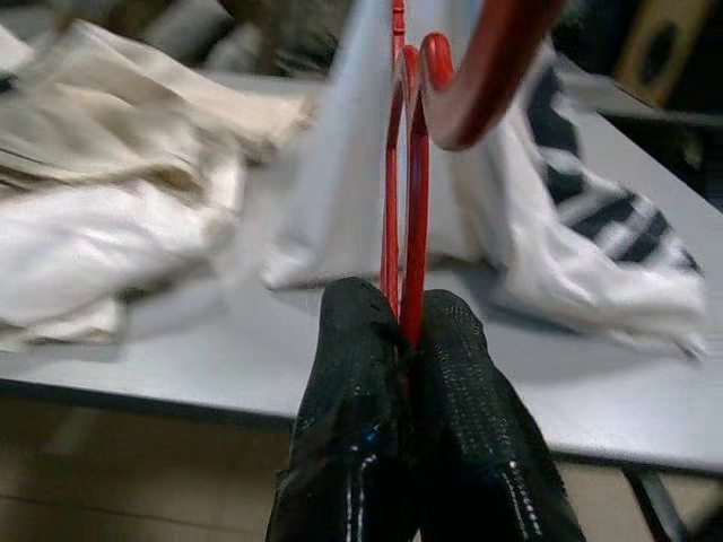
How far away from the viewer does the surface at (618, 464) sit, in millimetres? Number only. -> 249
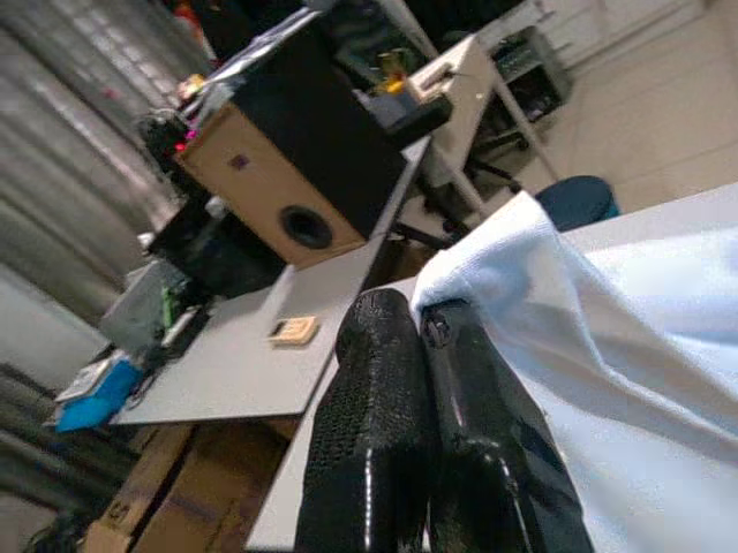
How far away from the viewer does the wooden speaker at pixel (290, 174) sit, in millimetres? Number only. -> 813
